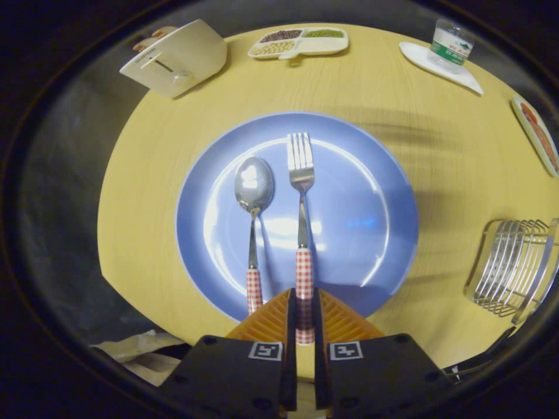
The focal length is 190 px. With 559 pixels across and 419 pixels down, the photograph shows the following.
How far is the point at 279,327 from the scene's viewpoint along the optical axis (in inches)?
3.31

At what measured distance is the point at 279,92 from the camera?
190mm

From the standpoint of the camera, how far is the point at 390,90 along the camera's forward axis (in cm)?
15.0

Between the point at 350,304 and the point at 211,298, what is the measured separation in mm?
123

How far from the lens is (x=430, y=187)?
136 mm

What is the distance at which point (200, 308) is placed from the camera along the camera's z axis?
0.652 feet

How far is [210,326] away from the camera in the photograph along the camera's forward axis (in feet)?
0.639

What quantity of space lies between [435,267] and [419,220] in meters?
0.058

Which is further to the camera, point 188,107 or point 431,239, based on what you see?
point 188,107

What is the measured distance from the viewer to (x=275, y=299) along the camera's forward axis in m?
0.120

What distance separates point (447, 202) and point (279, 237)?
6.51 inches

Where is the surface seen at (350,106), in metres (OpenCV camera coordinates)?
(0.069, -0.126, 0.164)

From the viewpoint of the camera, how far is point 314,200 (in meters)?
0.158

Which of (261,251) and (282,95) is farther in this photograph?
(282,95)

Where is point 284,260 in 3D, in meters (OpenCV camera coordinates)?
(0.003, 0.051, 0.162)

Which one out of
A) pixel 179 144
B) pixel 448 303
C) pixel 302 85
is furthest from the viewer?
pixel 179 144

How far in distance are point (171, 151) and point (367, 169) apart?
25.3cm

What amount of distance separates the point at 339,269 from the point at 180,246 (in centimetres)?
14.8

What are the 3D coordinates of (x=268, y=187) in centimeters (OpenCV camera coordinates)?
(-1.0, -2.2, 16.4)

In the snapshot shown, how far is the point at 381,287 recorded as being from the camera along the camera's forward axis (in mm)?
119

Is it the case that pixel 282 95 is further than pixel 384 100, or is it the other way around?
pixel 282 95

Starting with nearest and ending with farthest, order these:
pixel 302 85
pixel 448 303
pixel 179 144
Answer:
pixel 448 303, pixel 302 85, pixel 179 144

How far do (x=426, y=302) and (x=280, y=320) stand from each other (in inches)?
6.03
